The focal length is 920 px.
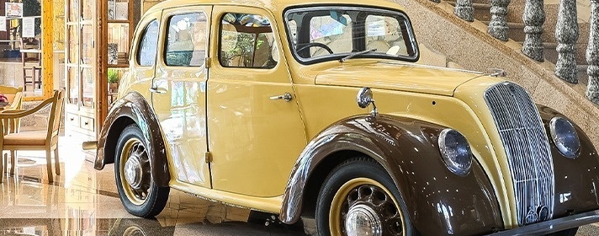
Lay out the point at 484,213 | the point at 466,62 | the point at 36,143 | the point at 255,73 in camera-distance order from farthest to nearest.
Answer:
1. the point at 36,143
2. the point at 466,62
3. the point at 255,73
4. the point at 484,213

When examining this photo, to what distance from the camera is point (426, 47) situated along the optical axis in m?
6.20

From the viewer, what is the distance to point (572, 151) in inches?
175

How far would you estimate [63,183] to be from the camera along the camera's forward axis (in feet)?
24.4

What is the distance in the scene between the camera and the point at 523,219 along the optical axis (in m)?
4.14

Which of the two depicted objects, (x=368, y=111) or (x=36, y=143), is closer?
(x=368, y=111)

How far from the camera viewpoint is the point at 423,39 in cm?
621

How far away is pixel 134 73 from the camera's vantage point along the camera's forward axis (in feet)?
19.3

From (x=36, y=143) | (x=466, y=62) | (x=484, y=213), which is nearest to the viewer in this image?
(x=484, y=213)

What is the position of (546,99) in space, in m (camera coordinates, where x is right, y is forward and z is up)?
(1.47, 5.61, 0.11)

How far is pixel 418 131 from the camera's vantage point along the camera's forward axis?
407 cm

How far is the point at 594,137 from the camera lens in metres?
5.41

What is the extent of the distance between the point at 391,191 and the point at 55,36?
33.2ft

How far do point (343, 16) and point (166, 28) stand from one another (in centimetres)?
118

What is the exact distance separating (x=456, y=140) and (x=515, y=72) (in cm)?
186

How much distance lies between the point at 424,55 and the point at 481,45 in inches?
18.4

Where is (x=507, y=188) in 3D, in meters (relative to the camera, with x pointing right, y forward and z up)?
(0.91, 4.10, -0.31)

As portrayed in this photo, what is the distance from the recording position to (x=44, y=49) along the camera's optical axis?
1307cm

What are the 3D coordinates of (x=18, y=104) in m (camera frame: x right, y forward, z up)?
(-2.54, 8.17, 0.13)

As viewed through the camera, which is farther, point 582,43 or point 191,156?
point 582,43

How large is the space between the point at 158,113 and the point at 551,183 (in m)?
2.42

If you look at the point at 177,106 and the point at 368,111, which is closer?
the point at 368,111

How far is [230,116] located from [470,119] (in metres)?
1.42
